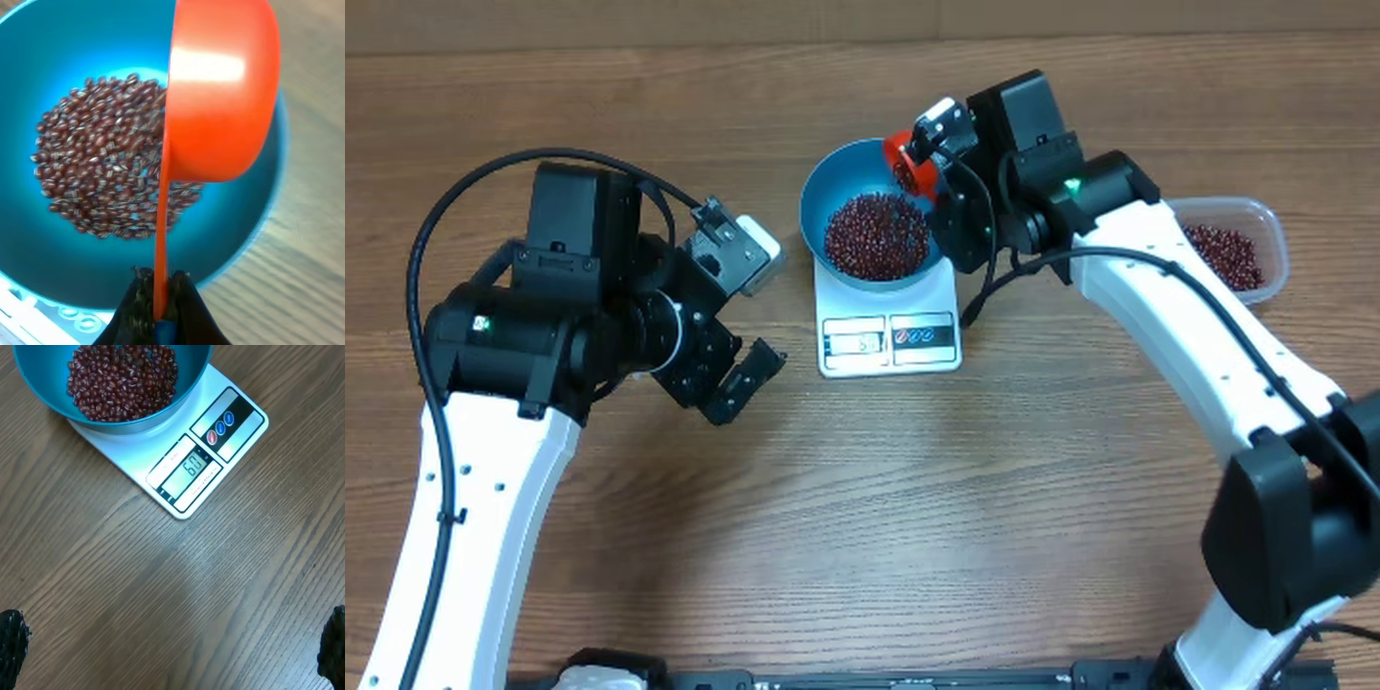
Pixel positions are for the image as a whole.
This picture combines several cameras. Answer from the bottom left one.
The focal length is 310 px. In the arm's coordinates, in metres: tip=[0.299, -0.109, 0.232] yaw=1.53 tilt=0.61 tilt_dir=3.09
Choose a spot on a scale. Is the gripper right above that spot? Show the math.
Scale: pixel (201, 460)
Where the gripper would land: (175, 583)
Gap right in the picture ≈ 0.026 m
Gap up in the picture ≈ 0.130 m
Picture right, in the arm's axes = (cos(yaw), sin(yaw)) = (cos(1.53), sin(1.53)) = (0.041, 0.999)
Picture up, in the arm's axes = (-sin(yaw), cos(yaw)) = (-0.999, 0.041)
Move = gap right × picture right + gap up × picture up = 0.026 × (0.041, 0.999) + 0.130 × (-0.999, 0.041) = (-0.129, 0.031) m
Goal = tip + move = (0.299, -0.109) + (-0.129, 0.031) = (0.170, -0.078) m
Distance to move = √((-0.129)² + 0.031²) = 0.133 m
Lined up (within 0.02 m)? 0.133 ≥ 0.02, so no
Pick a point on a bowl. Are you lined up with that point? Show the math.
Bowl: pixel (121, 426)
Where the gripper would land: (175, 583)
Gap right in the picture ≈ -0.045 m
Gap up in the picture ≈ 0.130 m
Picture right, in the arm's axes = (cos(yaw), sin(yaw)) = (cos(1.53), sin(1.53)) = (0.041, 0.999)
Picture up, in the arm's axes = (-sin(yaw), cos(yaw)) = (-0.999, 0.041)
Move = gap right × picture right + gap up × picture up = -0.045 × (0.041, 0.999) + 0.130 × (-0.999, 0.041) = (-0.132, -0.040) m
Goal = tip + move = (0.299, -0.109) + (-0.132, -0.040) = (0.167, -0.149) m
Distance to move = √((-0.132)² + (-0.040)²) = 0.138 m
Lined up (within 0.02 m)? 0.138 ≥ 0.02, so no
